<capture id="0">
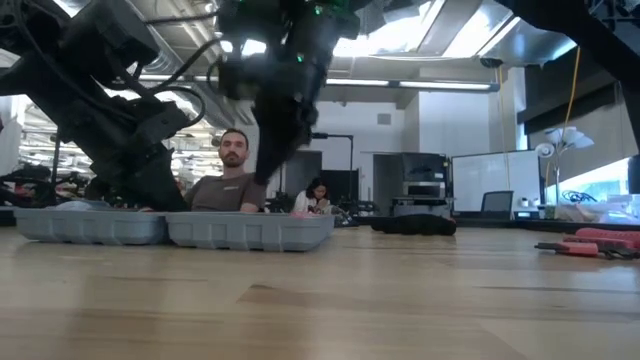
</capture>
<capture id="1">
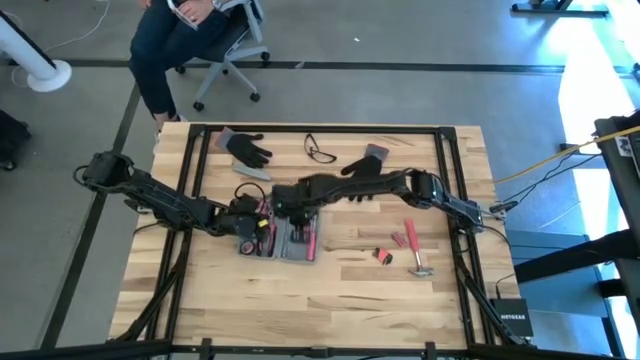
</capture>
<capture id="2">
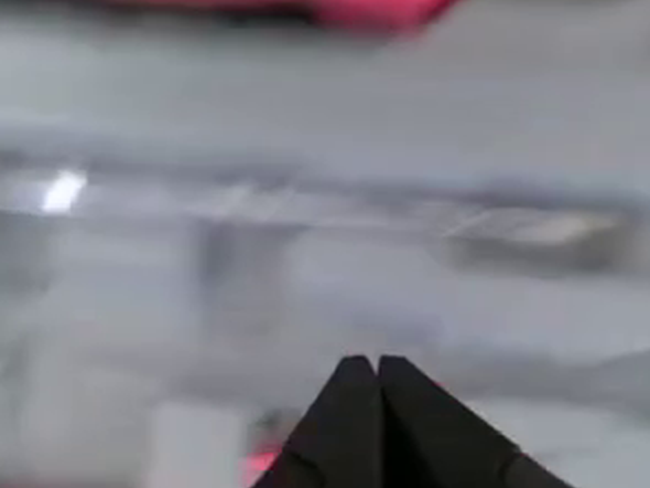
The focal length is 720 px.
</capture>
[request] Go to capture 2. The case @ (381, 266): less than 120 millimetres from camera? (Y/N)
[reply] N
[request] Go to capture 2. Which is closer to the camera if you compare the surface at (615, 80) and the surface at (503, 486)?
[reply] the surface at (503, 486)
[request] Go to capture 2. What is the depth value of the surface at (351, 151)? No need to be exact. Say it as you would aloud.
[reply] one hundred seventy-five millimetres
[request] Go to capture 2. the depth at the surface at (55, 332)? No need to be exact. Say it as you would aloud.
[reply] one hundred seventy-six millimetres
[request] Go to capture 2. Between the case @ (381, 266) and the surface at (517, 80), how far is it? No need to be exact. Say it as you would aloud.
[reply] fifty-six millimetres
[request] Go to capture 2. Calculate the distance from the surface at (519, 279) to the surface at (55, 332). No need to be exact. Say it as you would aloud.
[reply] one hundred fourteen millimetres
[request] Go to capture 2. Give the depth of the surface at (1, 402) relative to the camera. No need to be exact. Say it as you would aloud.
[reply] one hundred seventy-five millimetres
